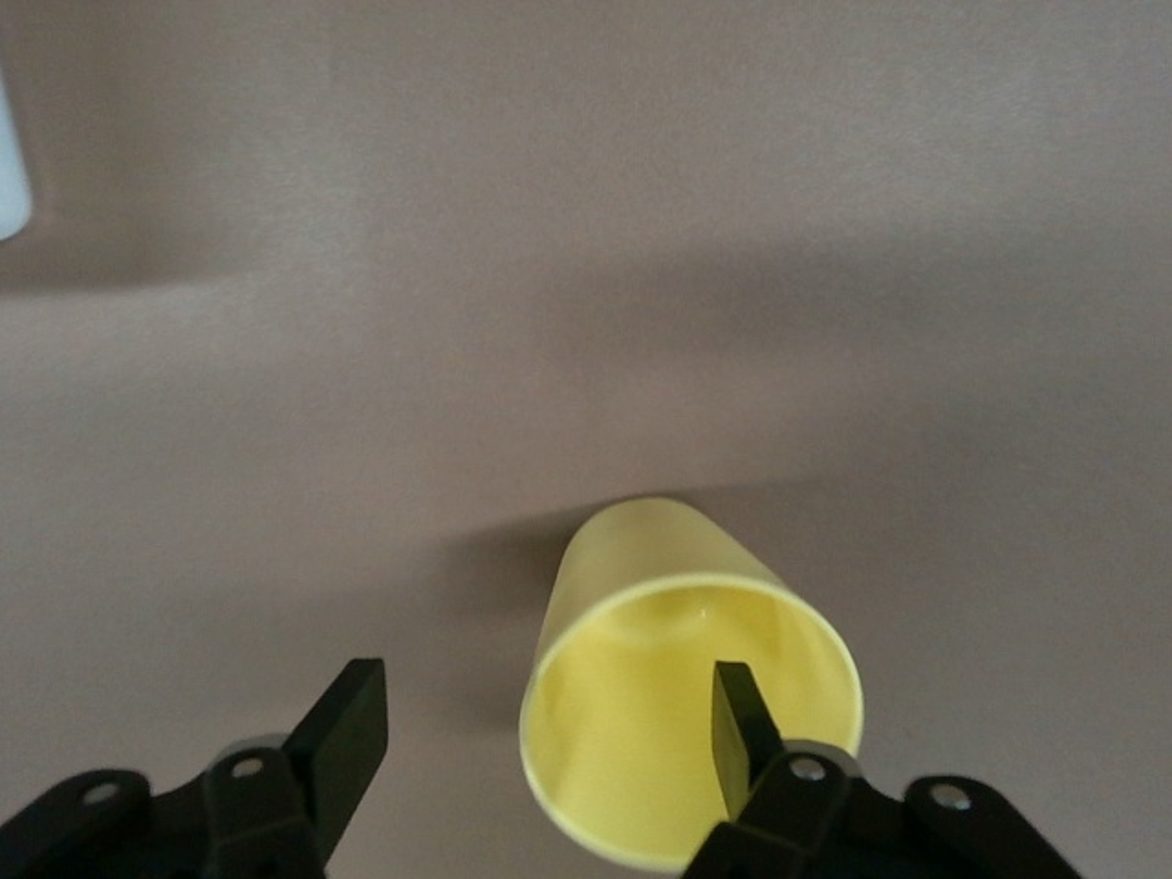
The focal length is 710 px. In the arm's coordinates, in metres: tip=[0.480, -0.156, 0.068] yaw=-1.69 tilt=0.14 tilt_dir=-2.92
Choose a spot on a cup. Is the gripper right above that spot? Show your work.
Cup: pixel (632, 649)
Spot straight below the gripper: (547, 712)
Offset right in the image ≈ 0.027 m
Offset up in the image ≈ -0.020 m (as if seen from straight overhead; perspective puts the point's pixel above the landing spot)
Image right, in the arm's axes = (cos(yaw), sin(yaw)) = (cos(-1.69), sin(-1.69)) = (-0.119, -0.993)
Image up, in the arm's axes = (-sin(yaw), cos(yaw)) = (0.993, -0.119)
Move = offset right × image right + offset up × image up = 0.027 × (-0.119, -0.993) + (-0.020) × (0.993, -0.119) = (-0.023, -0.024) m
New position = tip + move = (0.480, -0.156) + (-0.023, -0.024) = (0.457, -0.180) m
Length of the move = √((-0.023)² + (-0.024)²) = 0.033 m
Lined up (within 0.02 m)? 0.033 ≥ 0.02, so no
